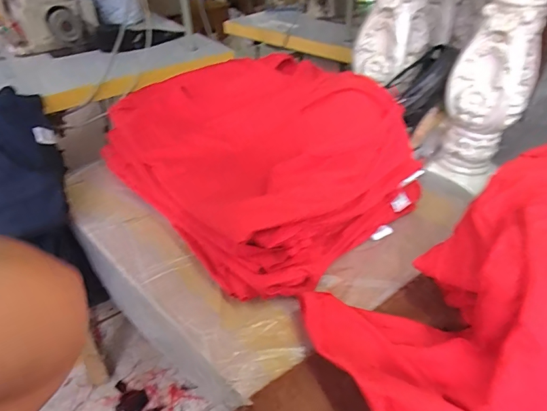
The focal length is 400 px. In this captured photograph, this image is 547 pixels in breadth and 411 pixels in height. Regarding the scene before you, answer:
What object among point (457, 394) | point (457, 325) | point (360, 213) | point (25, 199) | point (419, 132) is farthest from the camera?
point (419, 132)

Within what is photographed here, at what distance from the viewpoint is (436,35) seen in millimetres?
842

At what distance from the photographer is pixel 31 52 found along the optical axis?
965mm

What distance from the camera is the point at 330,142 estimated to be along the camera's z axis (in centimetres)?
59.8

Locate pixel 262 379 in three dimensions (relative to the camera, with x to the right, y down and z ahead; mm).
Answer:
(-12, 187, 428)

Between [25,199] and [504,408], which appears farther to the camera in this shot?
[25,199]

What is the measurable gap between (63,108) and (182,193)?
0.403 meters

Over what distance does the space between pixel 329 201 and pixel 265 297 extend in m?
0.148

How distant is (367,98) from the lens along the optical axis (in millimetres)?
631

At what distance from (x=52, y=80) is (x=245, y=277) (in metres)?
0.835

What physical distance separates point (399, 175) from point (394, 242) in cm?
10.1

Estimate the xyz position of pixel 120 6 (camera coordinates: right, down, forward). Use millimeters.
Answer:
(-445, -575, 1154)

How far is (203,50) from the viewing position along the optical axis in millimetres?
1012

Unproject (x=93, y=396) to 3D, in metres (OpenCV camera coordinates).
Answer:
(-0.480, 0.512, 1.065)

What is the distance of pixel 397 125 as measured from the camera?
23.25 inches

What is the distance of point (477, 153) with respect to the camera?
73.8 centimetres

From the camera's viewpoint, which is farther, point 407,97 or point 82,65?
point 82,65

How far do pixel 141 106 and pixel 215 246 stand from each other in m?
0.352

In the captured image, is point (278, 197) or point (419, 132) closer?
point (278, 197)

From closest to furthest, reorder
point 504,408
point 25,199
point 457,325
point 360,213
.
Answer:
point 504,408 → point 457,325 → point 360,213 → point 25,199

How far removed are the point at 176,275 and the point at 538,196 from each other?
44.9cm

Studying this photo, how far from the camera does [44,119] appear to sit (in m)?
0.779

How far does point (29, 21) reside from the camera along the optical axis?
934 millimetres
